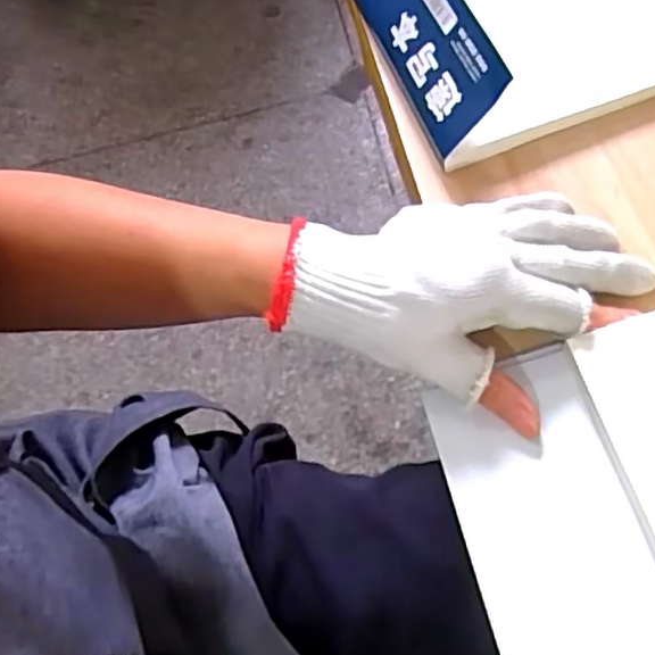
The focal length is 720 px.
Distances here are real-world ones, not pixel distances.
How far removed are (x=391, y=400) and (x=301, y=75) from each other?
75.5 centimetres

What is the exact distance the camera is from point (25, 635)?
0.254m

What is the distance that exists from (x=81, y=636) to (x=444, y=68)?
12.65 inches

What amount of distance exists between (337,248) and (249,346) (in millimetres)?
982

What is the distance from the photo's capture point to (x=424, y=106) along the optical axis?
16.27 inches

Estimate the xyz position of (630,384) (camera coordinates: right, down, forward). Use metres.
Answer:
(0.145, 0.026, 0.341)

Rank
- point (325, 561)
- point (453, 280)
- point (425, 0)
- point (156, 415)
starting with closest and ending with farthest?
point (453, 280)
point (425, 0)
point (325, 561)
point (156, 415)

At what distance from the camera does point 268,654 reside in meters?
0.417

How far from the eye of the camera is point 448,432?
0.350m

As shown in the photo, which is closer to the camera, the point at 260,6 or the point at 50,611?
the point at 50,611

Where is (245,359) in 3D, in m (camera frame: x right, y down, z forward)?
(-0.140, 0.048, 1.315)

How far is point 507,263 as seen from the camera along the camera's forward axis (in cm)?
33.4

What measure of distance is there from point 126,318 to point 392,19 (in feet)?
0.809

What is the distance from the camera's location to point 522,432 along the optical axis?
341mm

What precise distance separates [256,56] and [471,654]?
56.24 inches

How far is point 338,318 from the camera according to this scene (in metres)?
0.329

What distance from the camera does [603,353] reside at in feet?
1.119

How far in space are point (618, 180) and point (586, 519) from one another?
0.188 meters

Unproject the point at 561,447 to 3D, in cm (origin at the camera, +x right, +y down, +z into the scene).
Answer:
(10.9, 5.3, 33.8)

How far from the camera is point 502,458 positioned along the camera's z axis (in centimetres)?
34.3

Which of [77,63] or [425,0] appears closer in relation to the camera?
[425,0]

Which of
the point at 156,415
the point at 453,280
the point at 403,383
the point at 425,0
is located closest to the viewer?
the point at 453,280

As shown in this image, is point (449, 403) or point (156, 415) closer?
point (449, 403)
